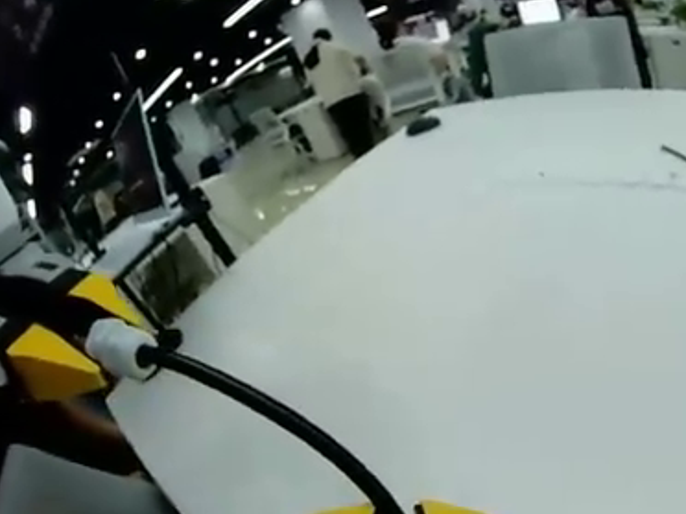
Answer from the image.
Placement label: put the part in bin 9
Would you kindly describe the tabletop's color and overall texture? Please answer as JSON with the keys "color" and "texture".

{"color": "white", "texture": "smooth"}

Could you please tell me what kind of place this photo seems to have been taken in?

It seems to be a large indoor workspace, like an open-plan office or lab.

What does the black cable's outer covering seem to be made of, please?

It seems to be made of rubber or flexible plastic.

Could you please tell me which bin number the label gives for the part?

Bin 9

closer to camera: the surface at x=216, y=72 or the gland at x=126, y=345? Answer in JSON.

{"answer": "gland at x=126, y=345"}

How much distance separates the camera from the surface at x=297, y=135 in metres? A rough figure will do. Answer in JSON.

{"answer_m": 4.7}

